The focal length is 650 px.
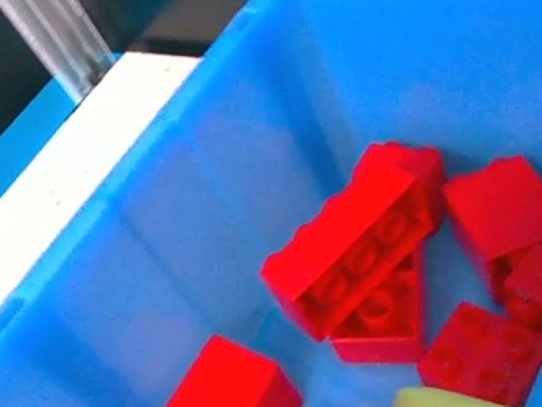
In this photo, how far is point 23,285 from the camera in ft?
0.63

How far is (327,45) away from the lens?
262 mm

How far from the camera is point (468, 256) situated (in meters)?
0.26

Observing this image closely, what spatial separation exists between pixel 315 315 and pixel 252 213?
4.8cm

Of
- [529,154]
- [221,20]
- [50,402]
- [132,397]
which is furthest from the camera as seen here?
[221,20]

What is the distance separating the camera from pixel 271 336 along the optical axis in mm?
280

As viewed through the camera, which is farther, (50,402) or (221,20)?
(221,20)

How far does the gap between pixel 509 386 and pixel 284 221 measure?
4.14 inches

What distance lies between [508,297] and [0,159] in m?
0.39

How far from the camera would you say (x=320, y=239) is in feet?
0.78

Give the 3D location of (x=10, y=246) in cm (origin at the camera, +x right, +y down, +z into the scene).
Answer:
(-16.4, 2.7, 39.0)

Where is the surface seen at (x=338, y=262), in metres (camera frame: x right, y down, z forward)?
(0.023, 0.021, 0.233)

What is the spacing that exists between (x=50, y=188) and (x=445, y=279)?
0.26 metres

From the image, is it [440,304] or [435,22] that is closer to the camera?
[435,22]

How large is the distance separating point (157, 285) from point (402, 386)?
9.9 centimetres

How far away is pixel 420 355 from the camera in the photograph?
246 mm

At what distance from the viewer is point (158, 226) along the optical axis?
21.8cm

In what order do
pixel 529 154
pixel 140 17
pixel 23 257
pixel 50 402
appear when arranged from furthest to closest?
pixel 140 17 → pixel 23 257 → pixel 529 154 → pixel 50 402

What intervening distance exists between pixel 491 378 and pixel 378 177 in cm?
7.7

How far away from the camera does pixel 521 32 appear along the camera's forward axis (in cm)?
20.9

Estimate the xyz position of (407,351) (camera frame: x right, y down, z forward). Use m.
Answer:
(0.049, 0.054, 0.246)

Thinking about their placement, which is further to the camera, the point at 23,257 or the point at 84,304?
the point at 23,257

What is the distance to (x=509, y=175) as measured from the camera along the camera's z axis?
9.94 inches
